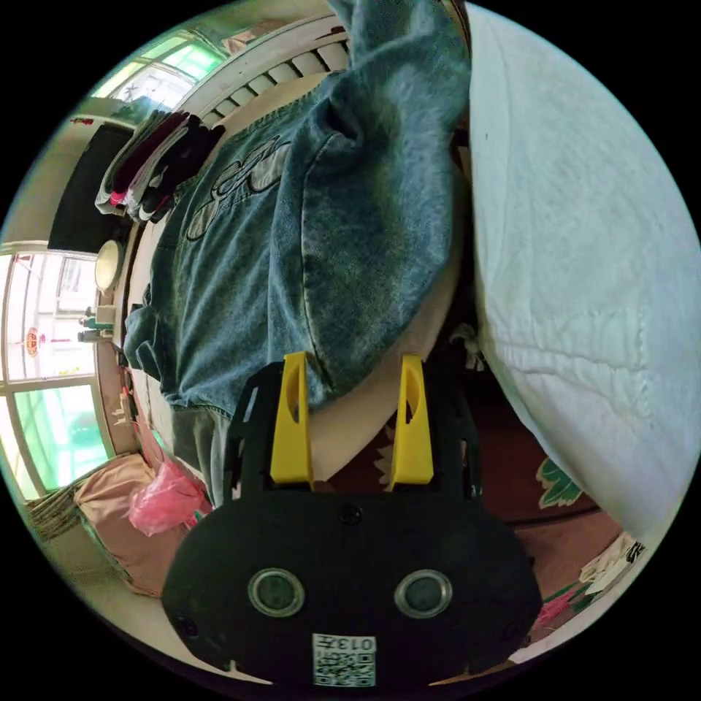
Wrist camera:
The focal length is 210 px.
**Depth difference? pixel (x=214, y=450) vs. pixel (x=435, y=323).**
5.6 cm

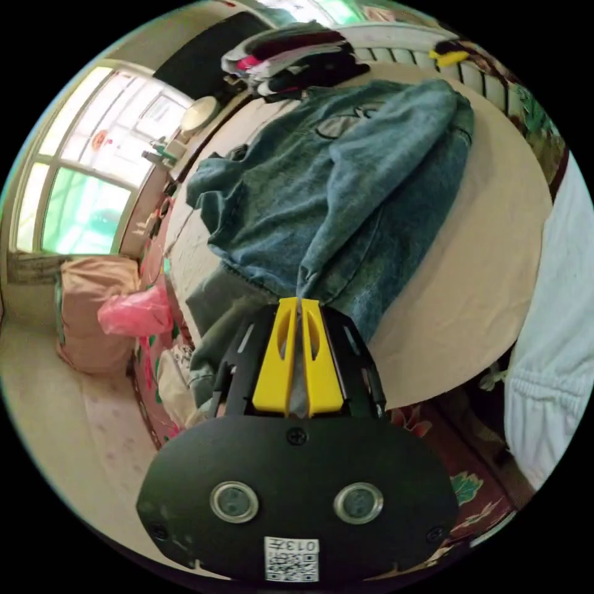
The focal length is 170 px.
**Depth difference? pixel (x=313, y=226) vs. pixel (x=426, y=381).**
8.0 cm

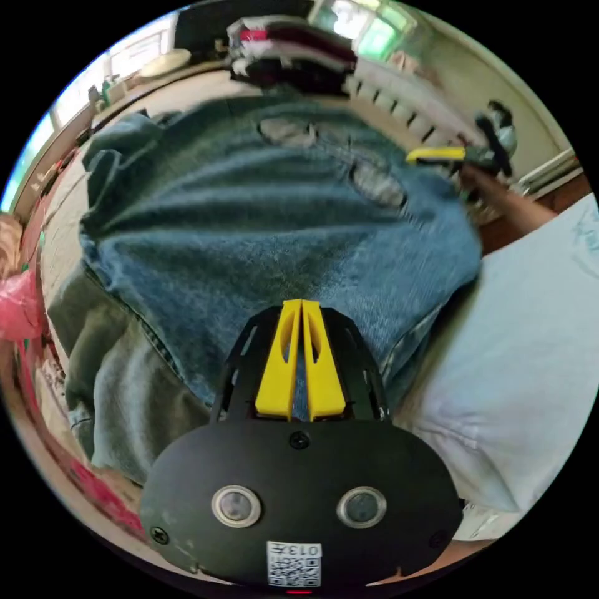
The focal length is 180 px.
**Depth difference? pixel (x=354, y=213) vs. pixel (x=244, y=218).**
3.6 cm

